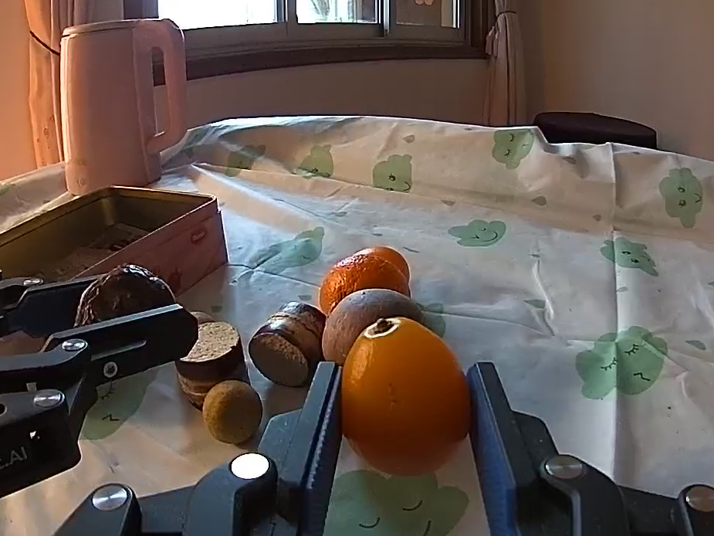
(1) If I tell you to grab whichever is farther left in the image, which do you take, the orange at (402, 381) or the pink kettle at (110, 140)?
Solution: The pink kettle
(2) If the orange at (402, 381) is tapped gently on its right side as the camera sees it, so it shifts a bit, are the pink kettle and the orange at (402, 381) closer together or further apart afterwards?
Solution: Closer together
